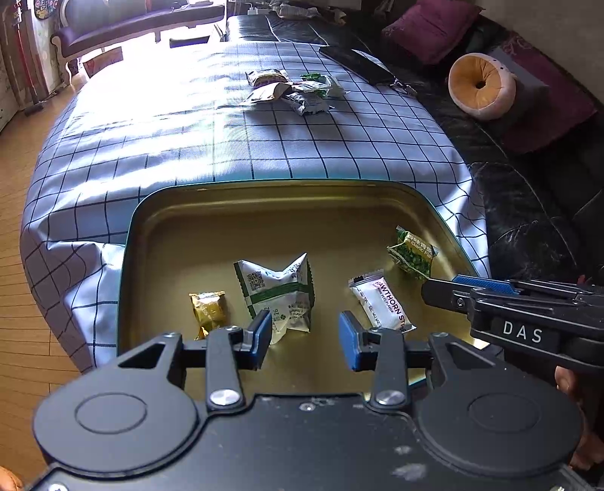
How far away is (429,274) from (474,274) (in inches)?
1.94

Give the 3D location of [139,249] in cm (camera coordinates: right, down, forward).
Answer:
(-15.1, 0.2, 21.9)

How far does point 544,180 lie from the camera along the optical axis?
0.863 meters

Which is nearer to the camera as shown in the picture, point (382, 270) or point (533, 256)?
point (382, 270)

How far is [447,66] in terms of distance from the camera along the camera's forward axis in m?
1.351

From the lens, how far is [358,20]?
5.240 feet

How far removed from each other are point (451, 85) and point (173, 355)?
143.9cm

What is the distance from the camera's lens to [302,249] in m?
0.263

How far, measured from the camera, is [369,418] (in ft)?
0.174

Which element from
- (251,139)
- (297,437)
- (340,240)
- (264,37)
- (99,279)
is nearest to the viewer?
(297,437)

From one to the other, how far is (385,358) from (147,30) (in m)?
2.814

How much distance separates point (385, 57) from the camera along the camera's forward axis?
48.78 inches

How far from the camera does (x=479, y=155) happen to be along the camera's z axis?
0.824 meters

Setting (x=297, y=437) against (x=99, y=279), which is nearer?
(x=297, y=437)

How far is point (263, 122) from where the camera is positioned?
337mm

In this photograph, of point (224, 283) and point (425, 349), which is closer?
point (425, 349)

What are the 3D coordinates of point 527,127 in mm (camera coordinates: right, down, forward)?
(952, -525, 870)

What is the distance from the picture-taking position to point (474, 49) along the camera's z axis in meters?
1.215

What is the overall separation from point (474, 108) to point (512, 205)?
52.6 cm

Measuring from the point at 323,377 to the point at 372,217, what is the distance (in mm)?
178

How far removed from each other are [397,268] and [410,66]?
1459 mm

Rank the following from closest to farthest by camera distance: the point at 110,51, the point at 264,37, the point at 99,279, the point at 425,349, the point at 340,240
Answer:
the point at 425,349
the point at 99,279
the point at 340,240
the point at 110,51
the point at 264,37

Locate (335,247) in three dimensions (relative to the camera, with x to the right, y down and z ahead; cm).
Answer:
(2.5, 0.0, 27.1)
